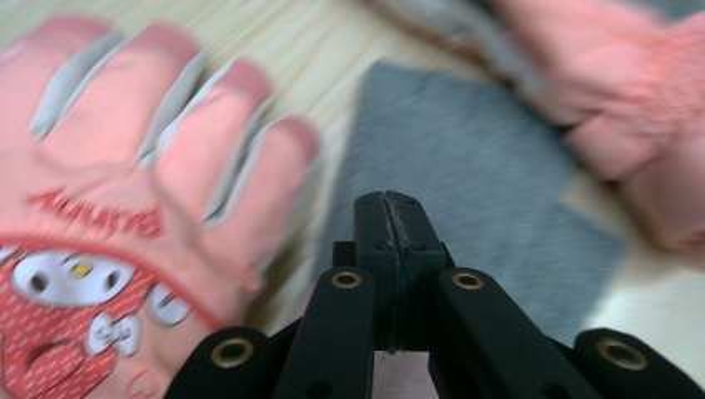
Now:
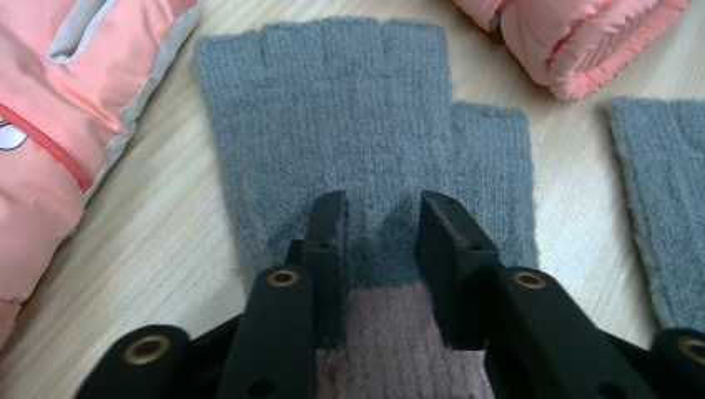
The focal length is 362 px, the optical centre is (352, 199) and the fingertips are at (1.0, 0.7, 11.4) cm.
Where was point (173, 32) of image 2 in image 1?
[302, 184]
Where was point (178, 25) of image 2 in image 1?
[306, 176]
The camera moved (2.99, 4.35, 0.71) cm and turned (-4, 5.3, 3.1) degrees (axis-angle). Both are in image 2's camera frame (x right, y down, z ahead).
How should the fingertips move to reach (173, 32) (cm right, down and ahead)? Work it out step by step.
Match in image 1: (302, 184)
Lens distortion: small
Corrected for the turn = (302, 184) rotated by (4, -5.3, -3.1) degrees = (266, 162)
Parallax in y = 162 − 32 = 130 px
Pixels from centre = 162 − 199 = -37 px
Depth = (focal length × move down − pixels from centre × move ahead) / parallax = (362 × 4.35 − (-37) × 0.71) / 130 = (1574.7 − (-26.27)) / 130 = 1600.97 / 130 = 12.3 cm
Right of the camera = (x − centre x) × depth / focal length = (173 − 352) × 12.3 / 362 = -6.1 cm
Down from the camera = (y − centre y) × depth / focal length = (32 − 199) × 12.3 / 362 = -5.7 cm
From the fingertips = (right, down, depth) − fingertips = (-6.1, -5.7, 12.3) − (1.0, 0.7, 11.4) = (-7.1, -6.4, 0.9) cm
Between the fingers? no
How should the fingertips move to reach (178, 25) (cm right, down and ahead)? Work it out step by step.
Match in image 1: (306, 176)
Lens distortion: small
Corrected for the turn = (306, 176) rotated by (4, -5.3, -3.1) degrees = (269, 153)
Parallax in y = 153 − 25 = 128 px
Pixels from centre = 153 − 199 = -46 px
Depth = (focal length × move down − pixels from centre × move ahead) / parallax = (362 × 4.35 − (-46) × 0.71) / 128 = (1574.7 − (-32.66)) / 128 = 1607.36 / 128 = 12.6 cm
Right of the camera = (x − centre x) × depth / focal length = (178 − 352) × 12.6 / 362 = -6.1 cm
Down from the camera = (y − centre y) × depth / focal length = (25 − 199) × 12.6 / 362 = -6.1 cm
From the fingertips = (right, down, depth) − fingertips = (-6.1, -6.1, 12.6) − (1.0, 0.7, 11.4) = (-7.1, -6.8, 1.2) cm
Between the fingers? no
